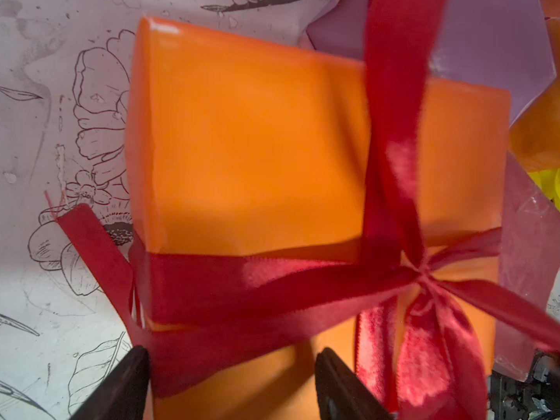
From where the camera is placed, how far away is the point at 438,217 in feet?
0.424

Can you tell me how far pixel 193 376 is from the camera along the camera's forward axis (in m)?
0.076

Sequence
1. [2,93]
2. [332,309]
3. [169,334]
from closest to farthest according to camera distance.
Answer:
[169,334] → [332,309] → [2,93]

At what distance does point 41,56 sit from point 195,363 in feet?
0.597

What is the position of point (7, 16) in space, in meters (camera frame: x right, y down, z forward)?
(-0.154, -0.103, 0.124)

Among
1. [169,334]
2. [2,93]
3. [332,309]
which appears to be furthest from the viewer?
[2,93]

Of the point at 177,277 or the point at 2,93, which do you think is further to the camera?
the point at 2,93

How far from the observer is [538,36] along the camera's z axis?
0.229 metres

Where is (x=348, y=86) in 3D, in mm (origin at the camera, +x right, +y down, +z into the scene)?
(23, -42, 101)

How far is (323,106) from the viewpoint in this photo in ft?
0.315

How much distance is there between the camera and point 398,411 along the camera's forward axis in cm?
11.4

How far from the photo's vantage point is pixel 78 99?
0.143 m

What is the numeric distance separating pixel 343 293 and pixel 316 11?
0.222m

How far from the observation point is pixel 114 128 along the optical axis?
6.07 inches

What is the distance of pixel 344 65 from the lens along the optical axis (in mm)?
101

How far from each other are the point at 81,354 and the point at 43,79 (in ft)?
0.534

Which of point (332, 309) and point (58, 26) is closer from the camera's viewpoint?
point (332, 309)

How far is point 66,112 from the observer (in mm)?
140

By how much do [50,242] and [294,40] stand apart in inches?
8.82

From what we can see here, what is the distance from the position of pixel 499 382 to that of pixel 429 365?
35.8 centimetres

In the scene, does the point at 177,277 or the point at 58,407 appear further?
the point at 58,407

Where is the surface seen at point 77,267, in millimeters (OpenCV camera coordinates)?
(-129, 34, 146)

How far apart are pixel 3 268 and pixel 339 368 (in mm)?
185
